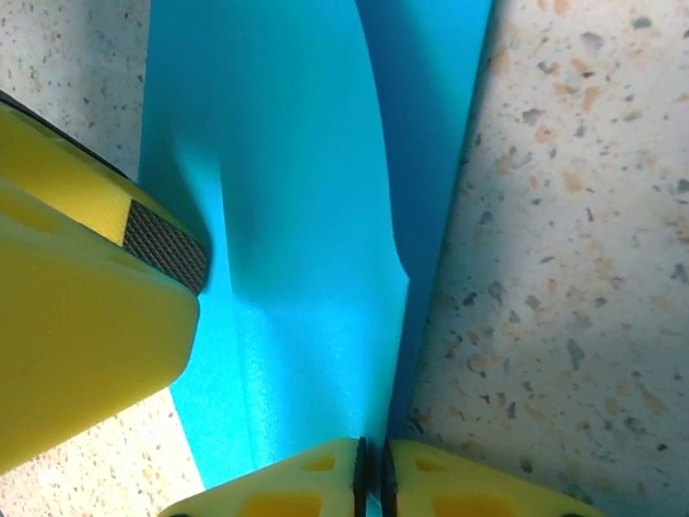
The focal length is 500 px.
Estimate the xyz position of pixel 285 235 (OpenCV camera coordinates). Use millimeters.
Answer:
(-12, -5, 101)

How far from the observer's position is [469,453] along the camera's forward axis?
85 mm

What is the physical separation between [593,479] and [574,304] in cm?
2.7

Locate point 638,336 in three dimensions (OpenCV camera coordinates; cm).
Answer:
(4.2, 1.1, 6.7)

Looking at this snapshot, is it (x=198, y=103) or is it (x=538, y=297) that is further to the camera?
(x=198, y=103)

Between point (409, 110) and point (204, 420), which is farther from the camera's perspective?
point (204, 420)

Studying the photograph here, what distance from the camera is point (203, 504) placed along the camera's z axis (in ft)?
0.216

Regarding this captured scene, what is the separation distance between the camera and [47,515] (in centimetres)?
20.8

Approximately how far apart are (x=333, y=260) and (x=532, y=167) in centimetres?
3.9

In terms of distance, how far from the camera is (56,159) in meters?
0.115

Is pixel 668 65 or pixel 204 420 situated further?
pixel 204 420

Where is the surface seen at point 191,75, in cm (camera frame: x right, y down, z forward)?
(-3.7, -4.4, 12.3)

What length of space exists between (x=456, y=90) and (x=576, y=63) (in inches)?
0.70

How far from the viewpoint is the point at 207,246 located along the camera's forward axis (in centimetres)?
12.4

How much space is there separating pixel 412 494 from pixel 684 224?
0.052 m

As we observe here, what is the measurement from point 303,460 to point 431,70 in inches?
2.60

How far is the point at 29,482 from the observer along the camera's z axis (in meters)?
0.217

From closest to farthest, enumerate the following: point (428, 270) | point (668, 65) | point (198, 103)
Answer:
point (668, 65) < point (428, 270) < point (198, 103)

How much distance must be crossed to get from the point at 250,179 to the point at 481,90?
0.168 ft

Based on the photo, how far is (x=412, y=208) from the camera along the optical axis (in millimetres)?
84

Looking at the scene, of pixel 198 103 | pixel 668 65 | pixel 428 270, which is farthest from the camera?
pixel 198 103

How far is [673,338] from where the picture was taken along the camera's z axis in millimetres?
65

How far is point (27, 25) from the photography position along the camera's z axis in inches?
7.04
